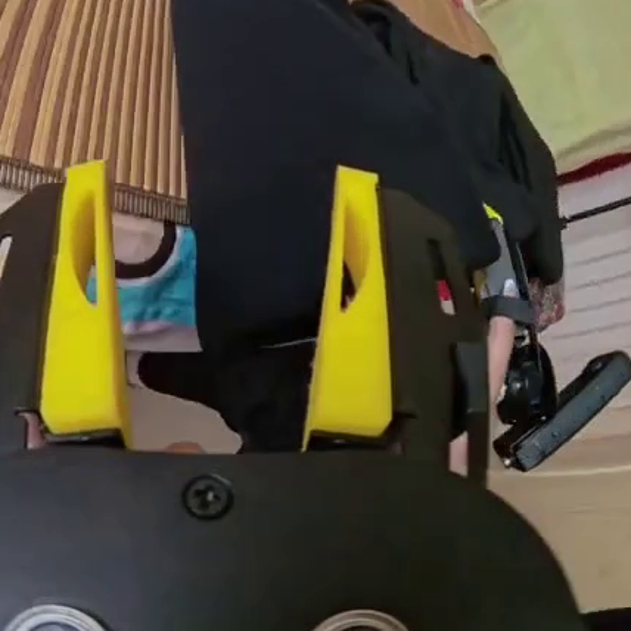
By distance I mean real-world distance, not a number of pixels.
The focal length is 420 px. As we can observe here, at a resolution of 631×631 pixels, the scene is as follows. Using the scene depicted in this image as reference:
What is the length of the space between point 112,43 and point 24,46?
0.172 feet

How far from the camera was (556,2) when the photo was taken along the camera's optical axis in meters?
1.323

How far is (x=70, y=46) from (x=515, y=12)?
6.475 feet

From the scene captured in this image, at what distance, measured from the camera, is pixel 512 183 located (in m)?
0.458

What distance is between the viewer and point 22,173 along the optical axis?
0.465ft

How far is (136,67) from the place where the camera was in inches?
7.17

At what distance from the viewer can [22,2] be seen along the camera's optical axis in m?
0.129

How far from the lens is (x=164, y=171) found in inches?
7.65

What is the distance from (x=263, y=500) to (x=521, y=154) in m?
0.605

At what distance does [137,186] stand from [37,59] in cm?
8.3

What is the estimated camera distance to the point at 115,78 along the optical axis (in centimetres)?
17.3

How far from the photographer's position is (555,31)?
1358mm

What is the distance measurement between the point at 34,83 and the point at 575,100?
187.5cm

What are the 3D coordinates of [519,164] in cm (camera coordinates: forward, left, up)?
(52.3, -29.1, 18.5)

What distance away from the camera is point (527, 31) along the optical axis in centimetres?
140.4

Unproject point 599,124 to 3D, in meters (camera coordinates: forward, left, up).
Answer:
(1.370, -1.182, 0.639)

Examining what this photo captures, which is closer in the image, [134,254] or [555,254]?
[134,254]

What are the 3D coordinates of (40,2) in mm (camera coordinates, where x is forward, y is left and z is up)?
(136, 139, 152)

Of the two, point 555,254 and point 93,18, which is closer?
point 93,18

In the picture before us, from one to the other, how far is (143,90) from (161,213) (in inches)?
2.76
